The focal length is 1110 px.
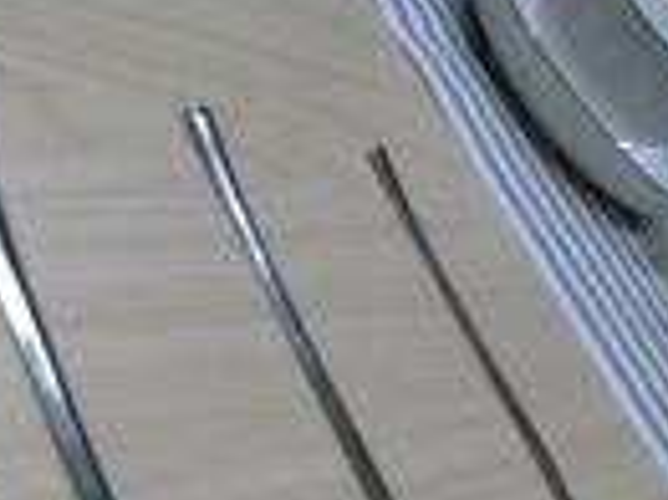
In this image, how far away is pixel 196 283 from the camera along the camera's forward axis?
0.856 feet

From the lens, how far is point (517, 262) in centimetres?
42.9

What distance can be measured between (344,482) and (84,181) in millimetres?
92

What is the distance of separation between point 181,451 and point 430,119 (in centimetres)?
25.3

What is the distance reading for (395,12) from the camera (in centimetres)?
49.0

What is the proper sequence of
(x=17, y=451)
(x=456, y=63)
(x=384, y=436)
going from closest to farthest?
(x=17, y=451) → (x=384, y=436) → (x=456, y=63)

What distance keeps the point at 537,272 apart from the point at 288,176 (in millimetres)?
146

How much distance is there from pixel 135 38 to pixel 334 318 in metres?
0.095

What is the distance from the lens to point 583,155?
1.722 ft

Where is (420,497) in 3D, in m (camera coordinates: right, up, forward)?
(0.022, -0.063, 0.280)

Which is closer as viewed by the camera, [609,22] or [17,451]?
[17,451]

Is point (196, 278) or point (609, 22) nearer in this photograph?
point (196, 278)

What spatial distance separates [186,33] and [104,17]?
0.036 metres

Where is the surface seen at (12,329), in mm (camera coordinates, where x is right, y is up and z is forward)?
(-61, -15, 208)

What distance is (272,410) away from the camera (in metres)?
0.255

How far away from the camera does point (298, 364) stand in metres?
0.273

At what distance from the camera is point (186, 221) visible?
0.274 metres

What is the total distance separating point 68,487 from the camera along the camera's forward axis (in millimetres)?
195

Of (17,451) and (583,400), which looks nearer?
(17,451)

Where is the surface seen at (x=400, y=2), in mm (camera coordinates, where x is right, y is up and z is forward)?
(29, 111, 508)

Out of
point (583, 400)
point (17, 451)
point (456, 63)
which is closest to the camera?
point (17, 451)

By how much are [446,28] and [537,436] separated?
10.00 inches

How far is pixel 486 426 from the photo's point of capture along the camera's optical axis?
331 millimetres
